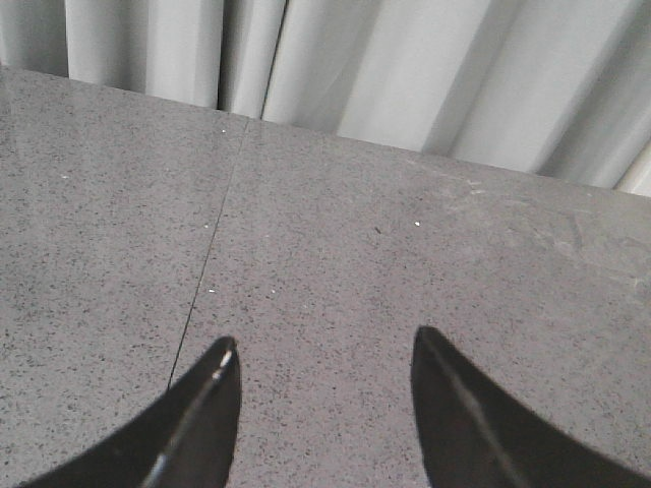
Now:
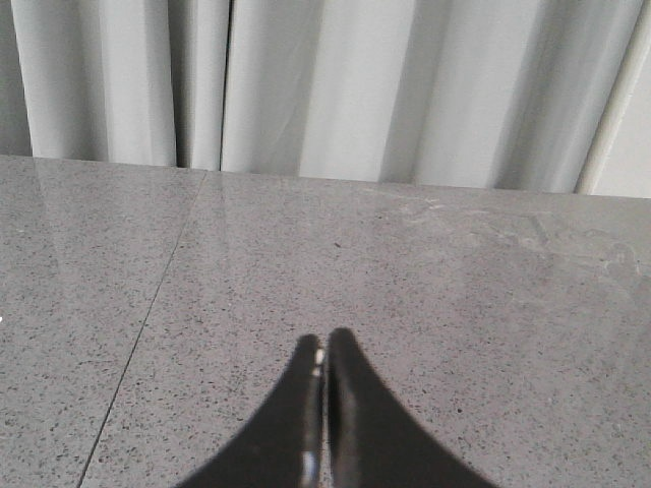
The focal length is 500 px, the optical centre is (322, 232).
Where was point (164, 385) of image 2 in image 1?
hidden
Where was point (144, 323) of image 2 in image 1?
[193, 306]
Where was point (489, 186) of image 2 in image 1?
[532, 171]
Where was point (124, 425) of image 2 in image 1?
hidden
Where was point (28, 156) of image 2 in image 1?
[65, 77]
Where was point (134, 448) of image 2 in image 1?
hidden
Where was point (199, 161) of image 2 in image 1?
[242, 105]
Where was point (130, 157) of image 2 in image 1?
[171, 92]
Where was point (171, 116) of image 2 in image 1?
[218, 56]
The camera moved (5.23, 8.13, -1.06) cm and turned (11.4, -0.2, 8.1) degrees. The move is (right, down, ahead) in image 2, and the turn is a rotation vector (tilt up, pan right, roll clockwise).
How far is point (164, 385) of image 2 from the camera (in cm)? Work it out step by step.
In image 1: hidden, so can't triangulate
Depth ≈ 34.7 cm
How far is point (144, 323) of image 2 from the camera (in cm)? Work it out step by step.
In image 1: (193, 306)
Lens distortion: small
Corrected for the turn = (193, 306) rotated by (-11.4, 0.2, -8.1) degrees = (207, 431)
Parallax in y = 431 − 323 = 108 px
Pixels from centre = 431 − 232 = 199 px
Depth = (focal length × move down − pixels from centre × move ahead) ÷ parallax = (500 × 8.13 − 199 × (-1.06)) ÷ 108 = (4065 − (-210.94)) ÷ 108 = 4275.94 ÷ 108 = 39.6 cm
